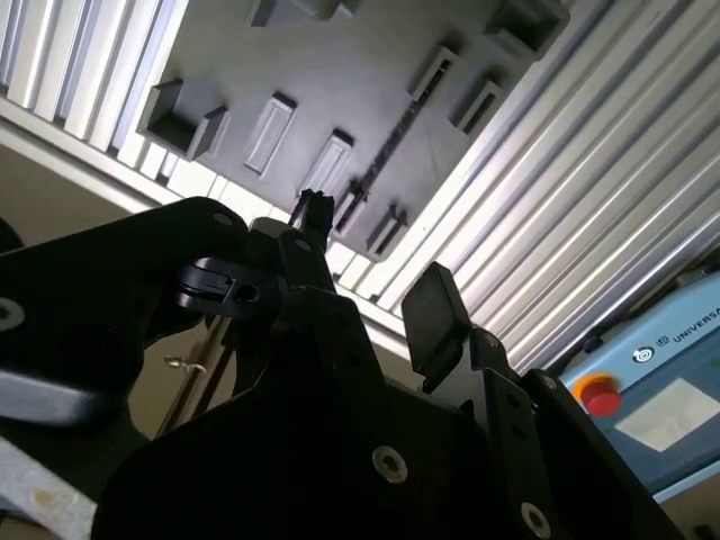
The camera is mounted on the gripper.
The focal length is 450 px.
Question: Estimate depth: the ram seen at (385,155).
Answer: 32.1 cm.

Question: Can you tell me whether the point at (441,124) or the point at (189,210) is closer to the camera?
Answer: The point at (189,210).

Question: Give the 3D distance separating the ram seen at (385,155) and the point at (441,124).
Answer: 4.5 cm.

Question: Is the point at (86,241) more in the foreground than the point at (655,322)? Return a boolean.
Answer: True

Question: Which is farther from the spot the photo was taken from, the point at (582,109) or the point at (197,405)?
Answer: The point at (197,405).

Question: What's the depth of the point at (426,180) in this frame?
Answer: 33.0 cm.

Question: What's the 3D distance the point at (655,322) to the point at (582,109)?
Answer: 17.7 cm.

